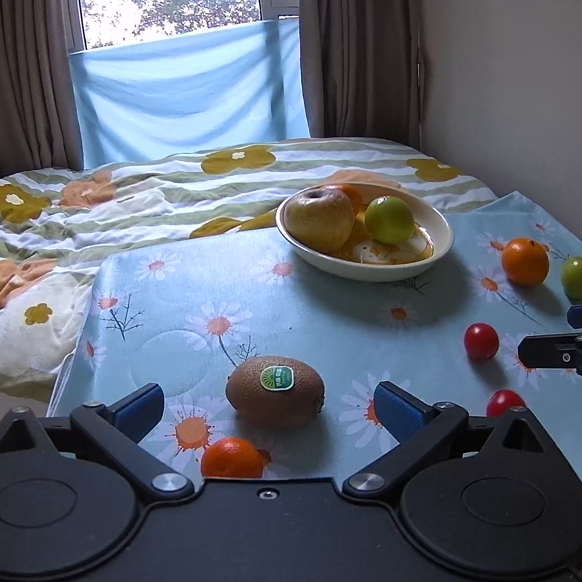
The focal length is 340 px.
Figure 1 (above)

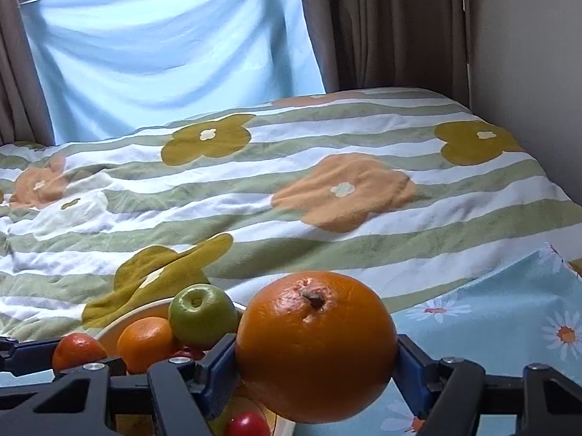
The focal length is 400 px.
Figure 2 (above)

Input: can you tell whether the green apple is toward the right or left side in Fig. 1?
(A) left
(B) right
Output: B
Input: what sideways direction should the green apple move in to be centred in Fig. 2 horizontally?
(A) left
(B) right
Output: B
